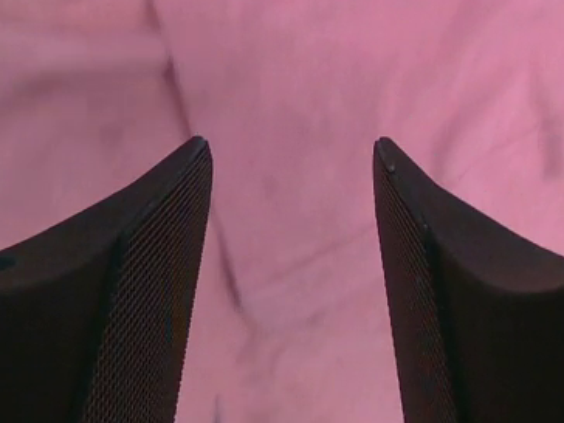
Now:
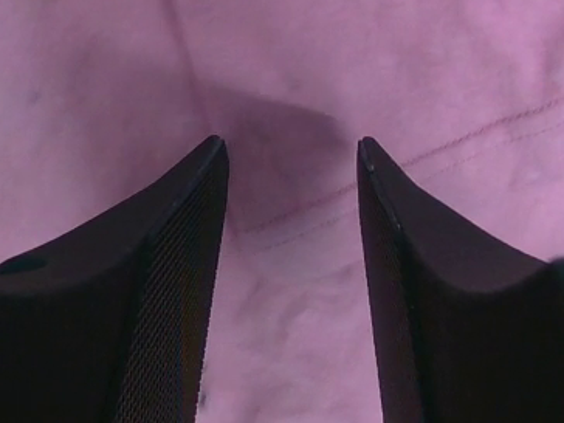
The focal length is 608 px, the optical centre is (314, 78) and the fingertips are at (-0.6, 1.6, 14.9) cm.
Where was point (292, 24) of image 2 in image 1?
[266, 148]
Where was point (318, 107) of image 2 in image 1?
[287, 203]
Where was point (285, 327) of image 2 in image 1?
[273, 366]
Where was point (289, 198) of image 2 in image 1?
[276, 264]
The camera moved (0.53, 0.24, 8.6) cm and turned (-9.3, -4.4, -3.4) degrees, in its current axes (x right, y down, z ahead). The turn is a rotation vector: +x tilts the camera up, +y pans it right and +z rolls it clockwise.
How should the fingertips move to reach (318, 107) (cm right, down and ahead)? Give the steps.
In image 1: (287, 203)
Lens distortion: small, but the point shifts too little to triangulate reliably
Depth ≈ 16.0 cm
Right of the camera = (x - centre x) · depth / focal length = (318 - 314) · 16.0 / 608 = 0.1 cm
Down from the camera = (y - centre y) · depth / focal length = (107 - 78) · 16.0 / 608 = 0.8 cm
From the fingertips = (right, down, depth) - fingertips = (0.1, 0.8, 16.0) - (-0.6, 1.6, 14.9) = (0.7, -0.8, 1.1) cm
Between the fingers? maybe
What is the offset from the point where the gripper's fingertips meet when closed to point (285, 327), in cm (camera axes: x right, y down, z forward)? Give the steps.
In image 1: (273, 366)
Lens distortion: small
Without the rotation = (273, 366) rotated by (9.3, 4.4, 3.4) degrees = (308, 251)
Parallax in y = 251 - 327 = -76 px
Pixels from centre = 251 - 78 = 173 px
Depth = (focal length · move down - pixels from centre · move ahead) / parallax = (608 · 0.24 - 173 · 8.6) / (-76) = (145.92 - 1487.8) / (-76) = -1341.88 / (-76) = 17.7 cm
Right of the camera = (x - centre x) · depth / focal length = (285 - 314) · 17.7 / 608 = -0.8 cm
Down from the camera = (y - centre y) · depth / focal length = (327 - 78) · 17.7 / 608 = 7.2 cm
From the fingertips = (right, down, depth) - fingertips = (-0.8, 7.2, 17.7) - (-0.6, 1.6, 14.9) = (-0.2, 5.6, 2.8) cm
Between the fingers? no
